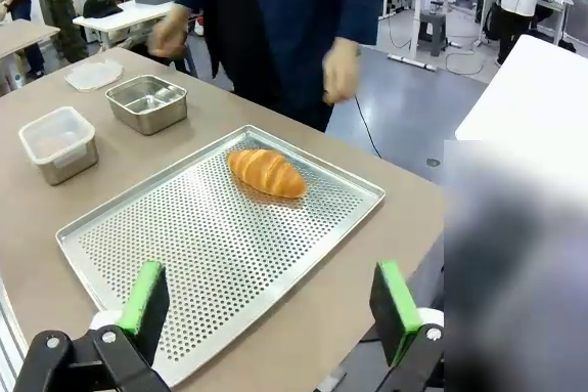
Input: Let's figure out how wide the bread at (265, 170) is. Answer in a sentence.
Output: A grasp on the bread at (265, 170) requires a jaw opening of about 6.6 centimetres.
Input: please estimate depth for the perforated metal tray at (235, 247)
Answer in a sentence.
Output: The perforated metal tray at (235, 247) sits 47.9 centimetres from the camera.
